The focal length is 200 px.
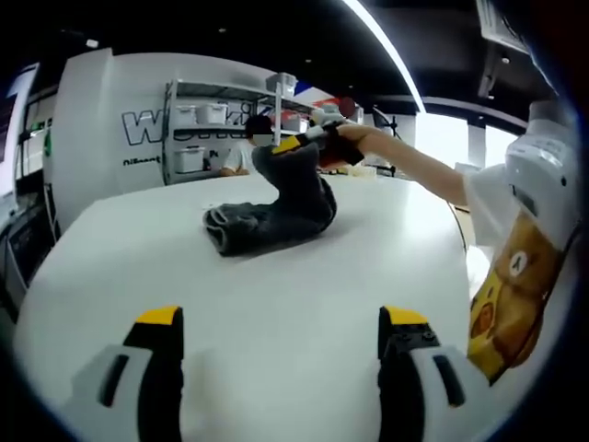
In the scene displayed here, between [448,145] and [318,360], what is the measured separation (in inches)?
243.24

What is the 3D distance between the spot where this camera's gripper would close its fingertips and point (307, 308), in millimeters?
70

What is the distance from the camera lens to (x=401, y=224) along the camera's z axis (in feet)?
1.41

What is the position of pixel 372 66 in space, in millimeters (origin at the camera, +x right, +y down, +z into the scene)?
(1875, -3632, 3165)

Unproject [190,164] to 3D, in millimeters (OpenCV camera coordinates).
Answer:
(-1280, -720, 2117)

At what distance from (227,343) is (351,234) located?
0.30 metres

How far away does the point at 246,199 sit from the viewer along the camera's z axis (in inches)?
23.55

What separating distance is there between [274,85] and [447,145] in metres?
4.83

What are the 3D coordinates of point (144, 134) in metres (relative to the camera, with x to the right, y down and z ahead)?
(-1.806, -1.059, 1.669)

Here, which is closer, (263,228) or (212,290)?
(212,290)

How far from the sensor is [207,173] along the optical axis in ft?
7.25

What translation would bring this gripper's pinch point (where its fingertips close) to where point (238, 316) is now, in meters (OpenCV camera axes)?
(-0.048, 0.039, 0.040)

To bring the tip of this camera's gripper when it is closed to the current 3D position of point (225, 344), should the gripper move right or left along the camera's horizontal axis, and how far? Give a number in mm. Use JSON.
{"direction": "left", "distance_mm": 53}

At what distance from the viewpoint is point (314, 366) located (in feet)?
0.38

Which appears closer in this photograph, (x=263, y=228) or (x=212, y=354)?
(x=212, y=354)

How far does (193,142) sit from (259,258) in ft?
8.46

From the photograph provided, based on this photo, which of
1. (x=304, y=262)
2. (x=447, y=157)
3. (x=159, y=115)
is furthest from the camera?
(x=447, y=157)

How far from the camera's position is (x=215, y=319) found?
157mm

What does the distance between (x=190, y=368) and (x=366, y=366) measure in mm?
136

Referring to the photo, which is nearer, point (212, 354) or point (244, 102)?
point (212, 354)

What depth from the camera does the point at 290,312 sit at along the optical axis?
0.17m

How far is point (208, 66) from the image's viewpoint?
2078mm

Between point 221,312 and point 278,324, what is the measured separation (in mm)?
57

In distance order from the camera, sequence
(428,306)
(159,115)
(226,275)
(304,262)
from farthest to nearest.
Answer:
(159,115), (304,262), (226,275), (428,306)

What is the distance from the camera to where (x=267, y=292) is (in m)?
0.20

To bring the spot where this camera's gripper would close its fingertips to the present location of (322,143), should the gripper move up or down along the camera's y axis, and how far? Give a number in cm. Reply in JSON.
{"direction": "up", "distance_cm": 20.2}

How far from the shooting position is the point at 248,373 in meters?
0.11
